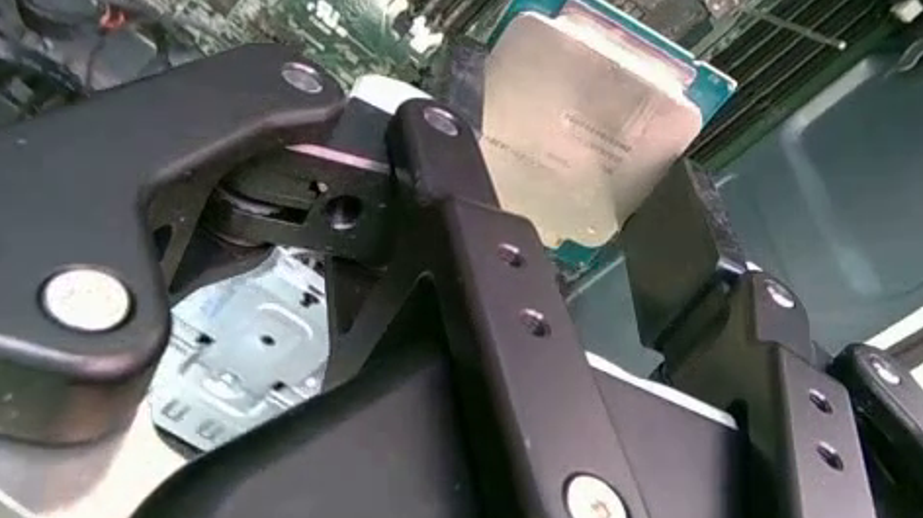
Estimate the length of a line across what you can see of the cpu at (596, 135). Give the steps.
True size: about 4.1 cm
Edges: (483, 63), (660, 176)
Size in the image = sqrt((660 - 483)^2 + (176 - 63)^2) = 210 px
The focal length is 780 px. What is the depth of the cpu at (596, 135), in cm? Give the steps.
Depth = focal length * true size / size in the image = 780 * 4.1 / 210 = 15.2 cm
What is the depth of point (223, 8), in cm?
34.2
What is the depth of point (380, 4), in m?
0.34
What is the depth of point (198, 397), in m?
0.36
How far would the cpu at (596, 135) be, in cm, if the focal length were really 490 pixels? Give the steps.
Depth = focal length * true size / size in the image = 490 * 4.1 / 210 = 9.6 cm
